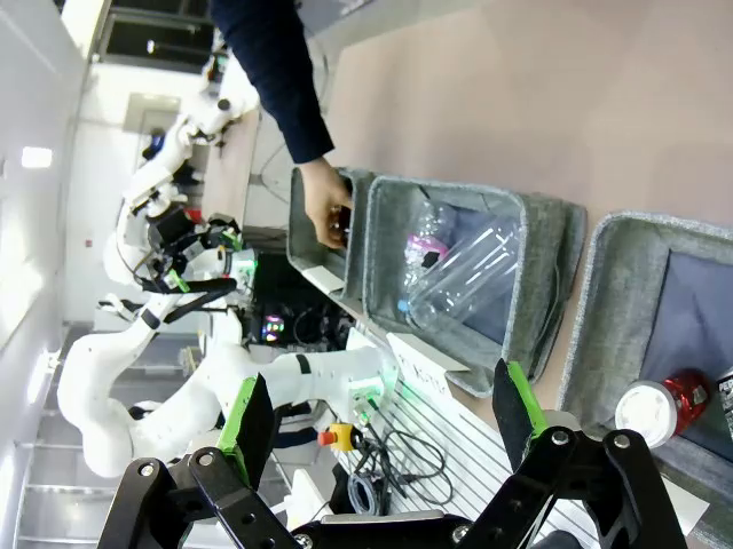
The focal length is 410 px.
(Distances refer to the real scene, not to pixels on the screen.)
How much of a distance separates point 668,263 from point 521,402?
0.32 meters

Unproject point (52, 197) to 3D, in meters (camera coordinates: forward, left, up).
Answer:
(3.599, 3.447, 0.932)

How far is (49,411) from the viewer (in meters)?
3.06

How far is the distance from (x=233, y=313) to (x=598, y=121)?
1819 mm

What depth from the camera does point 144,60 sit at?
433.9 centimetres

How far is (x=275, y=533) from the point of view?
0.07m

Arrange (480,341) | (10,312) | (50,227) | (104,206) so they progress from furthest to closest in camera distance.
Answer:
1. (104,206)
2. (50,227)
3. (10,312)
4. (480,341)

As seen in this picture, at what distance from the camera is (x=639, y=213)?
0.862 ft

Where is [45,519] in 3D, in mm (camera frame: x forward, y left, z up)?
(2191, 2547, -1882)

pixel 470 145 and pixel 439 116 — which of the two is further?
pixel 439 116

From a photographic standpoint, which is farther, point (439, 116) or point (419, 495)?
point (419, 495)

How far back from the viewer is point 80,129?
411.4 centimetres

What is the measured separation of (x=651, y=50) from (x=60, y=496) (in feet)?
13.31

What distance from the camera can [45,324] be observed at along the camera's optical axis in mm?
3497

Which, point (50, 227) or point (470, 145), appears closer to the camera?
point (470, 145)

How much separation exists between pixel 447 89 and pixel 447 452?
0.67m

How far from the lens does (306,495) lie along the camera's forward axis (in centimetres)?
109.5

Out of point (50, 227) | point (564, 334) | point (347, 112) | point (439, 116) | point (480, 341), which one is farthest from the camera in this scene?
point (50, 227)

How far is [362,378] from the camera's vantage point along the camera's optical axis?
37.52 inches

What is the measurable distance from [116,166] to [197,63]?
1728 mm

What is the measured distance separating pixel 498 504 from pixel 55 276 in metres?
5.27

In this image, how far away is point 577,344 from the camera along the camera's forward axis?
0.33 metres

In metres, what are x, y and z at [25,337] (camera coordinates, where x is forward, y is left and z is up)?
(2.920, 3.148, -0.514)
